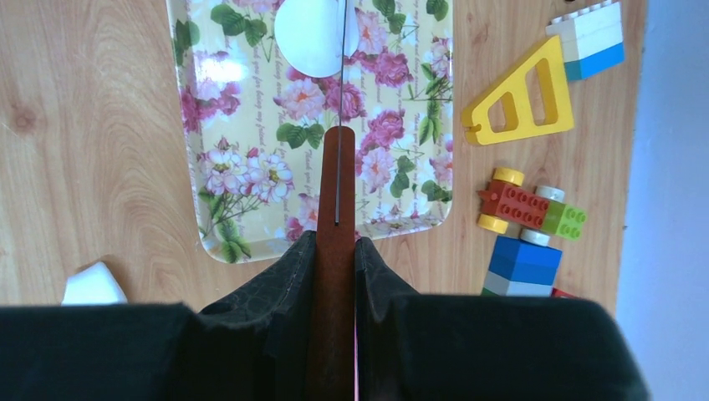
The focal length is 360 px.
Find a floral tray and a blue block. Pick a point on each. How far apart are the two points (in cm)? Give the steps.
Floral tray: at (259, 109), depth ~ 26.0 cm
Blue block: at (599, 62), depth ~ 34.8 cm
Offset in the image plane ~ 31.7 cm
Depth offset = 34.8 - 26.0 = 8.8 cm
Distance = sqrt(offset in the image plane**2 + depth offset**2) = sqrt(31.7**2 + 8.8**2) = 32.9 cm
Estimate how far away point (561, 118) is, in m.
0.364
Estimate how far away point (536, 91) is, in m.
0.364
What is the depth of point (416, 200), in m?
0.328
